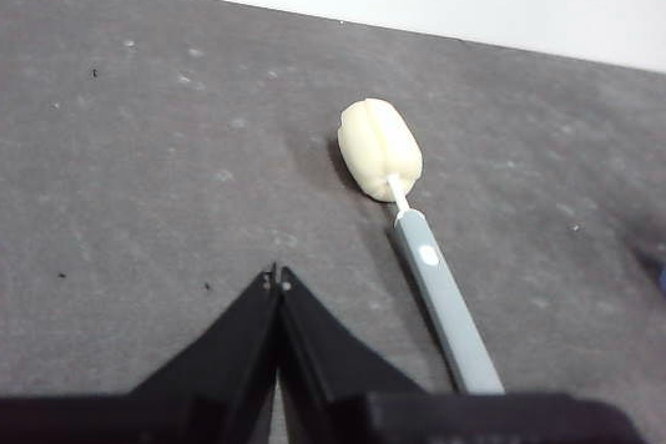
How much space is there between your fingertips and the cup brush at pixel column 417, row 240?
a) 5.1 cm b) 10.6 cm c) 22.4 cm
c
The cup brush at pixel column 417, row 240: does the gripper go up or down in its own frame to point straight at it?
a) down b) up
a
